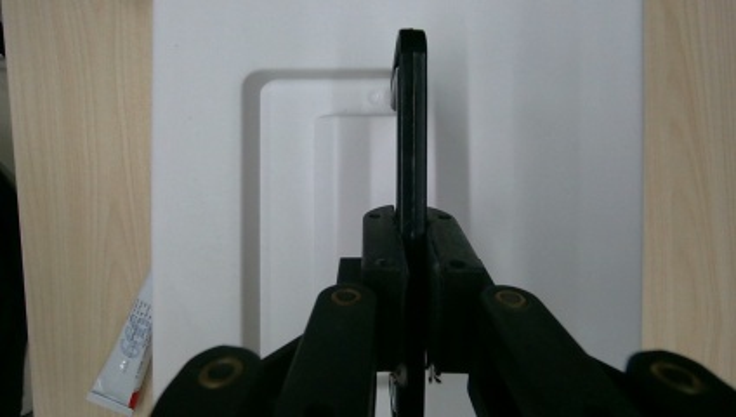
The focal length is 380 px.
measured distance the thin handle @ x=412, y=122 to point x=434, y=330: 1.8 inches
farther target (point x=77, y=181, the thin handle @ x=412, y=122): Point x=77, y=181
measured depth of point x=434, y=330: 3.0 inches
